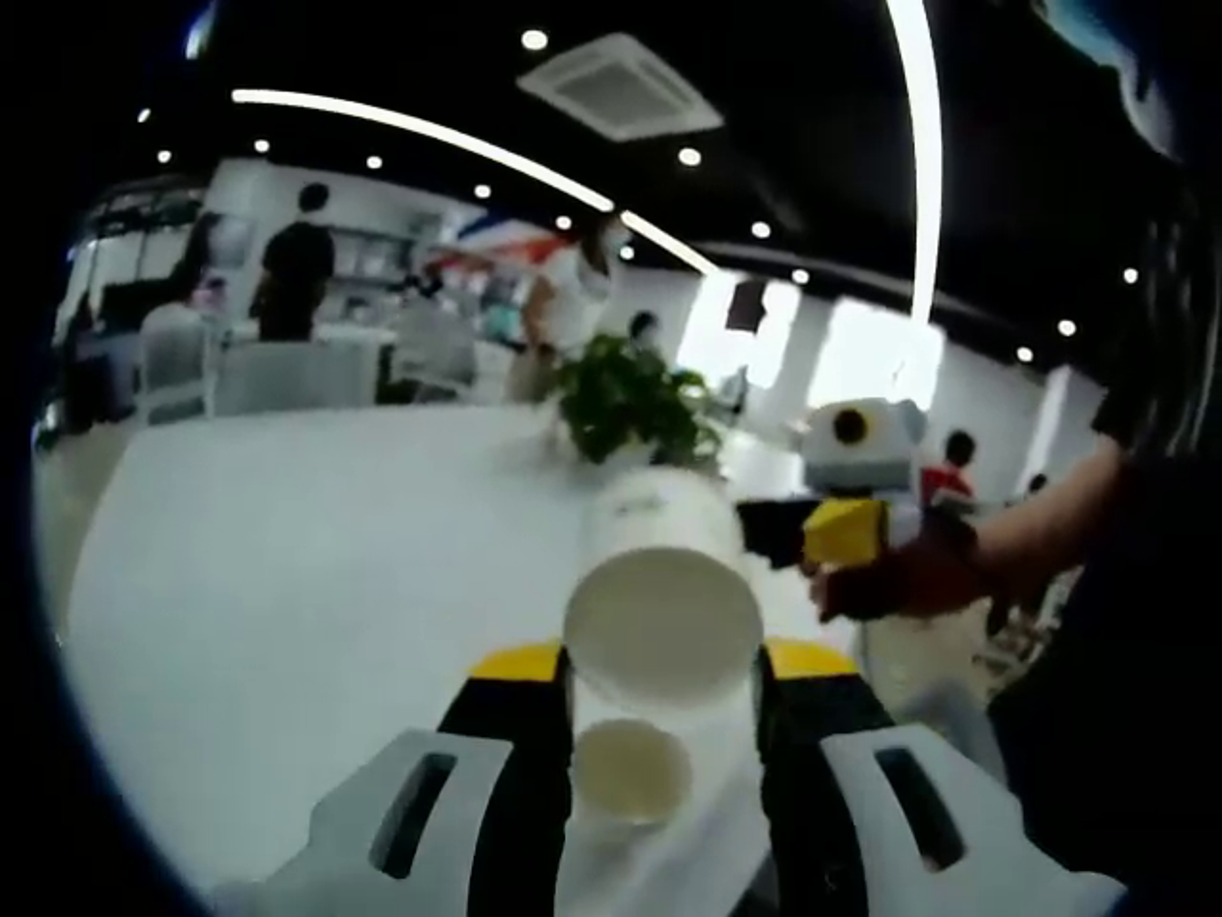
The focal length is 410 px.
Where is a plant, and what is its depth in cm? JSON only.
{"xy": [621, 396], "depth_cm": 74.2}
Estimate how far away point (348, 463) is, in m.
0.601
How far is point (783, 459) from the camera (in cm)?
174.4
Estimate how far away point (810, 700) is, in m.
0.076
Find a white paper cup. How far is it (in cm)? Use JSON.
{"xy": [663, 631], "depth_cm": 10.7}
